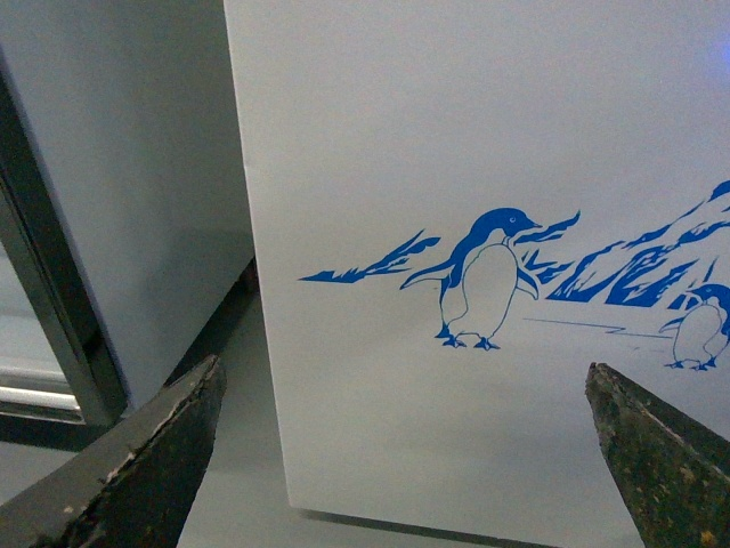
Depth check: is pixel <537, 307> in front of pixel <341, 55> from the camera's point of view? Answer yes or no.
No
camera to pixel <348, 175> distance pls
30.8 centimeters
Pick the nearer of pixel <528, 78> and pixel <295, 314>.
Pixel <528, 78>
Range to pixel <395, 356>?
38.2 centimeters
Quick one: depth of pixel <603, 348>?
34.2 centimeters
how far pixel <395, 356> from pixel <348, 175>
15.8 centimeters
